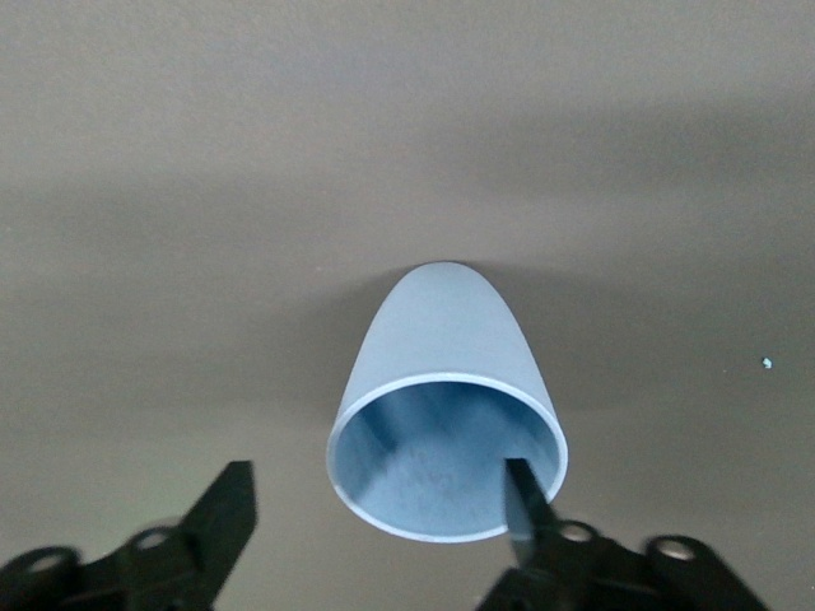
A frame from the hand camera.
The gripper tips — how far from the light-blue cup at x=439, y=371? Reply in plain English.
The gap between the jaw tips and the light-blue cup at x=439, y=371 is about 2.2 in.
